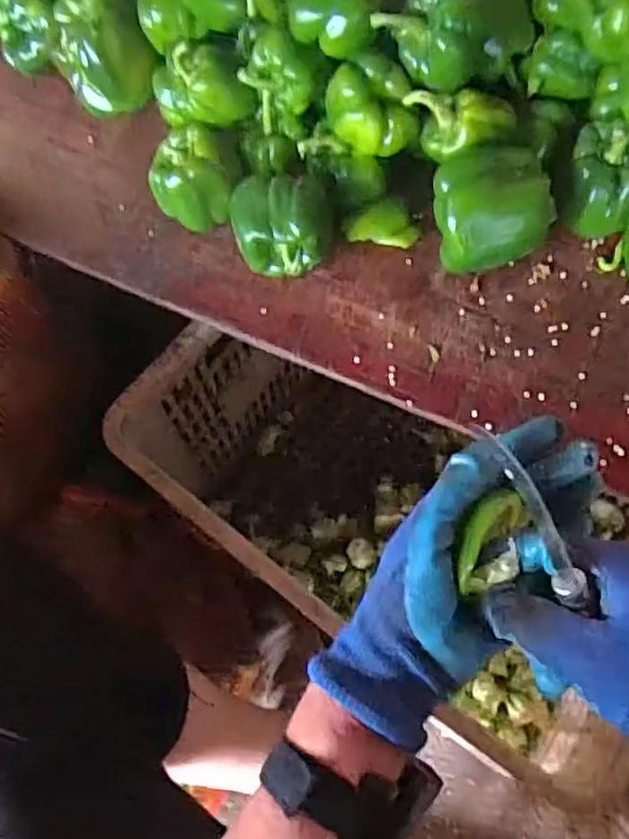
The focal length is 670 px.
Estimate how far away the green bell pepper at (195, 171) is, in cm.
60.3
